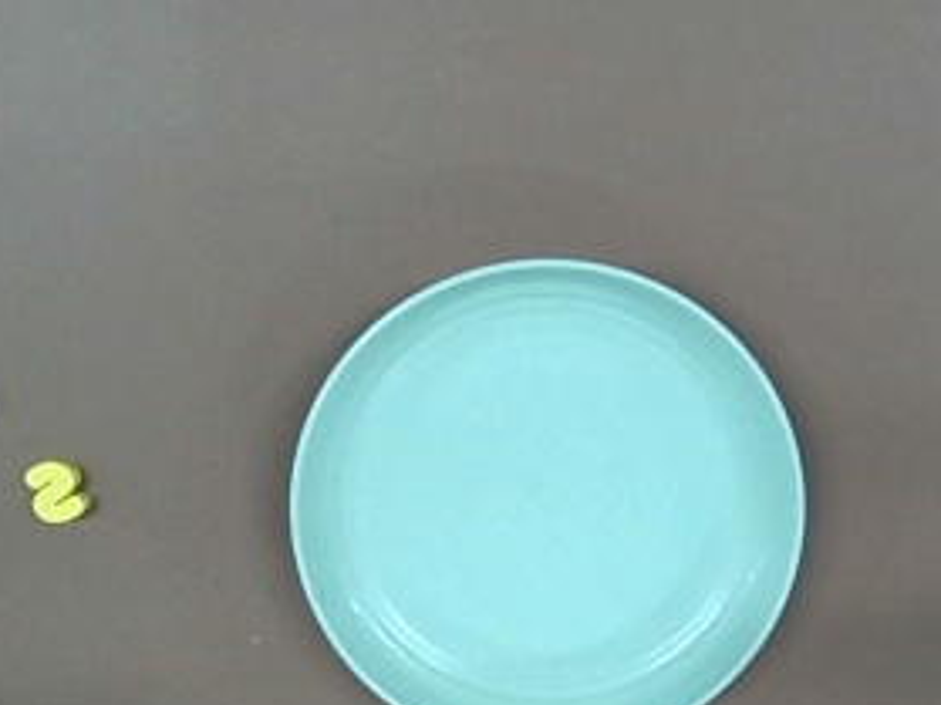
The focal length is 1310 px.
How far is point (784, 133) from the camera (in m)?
0.495
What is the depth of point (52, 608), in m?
0.536
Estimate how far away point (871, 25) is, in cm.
48.6
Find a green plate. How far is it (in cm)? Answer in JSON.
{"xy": [548, 511], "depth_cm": 52.5}
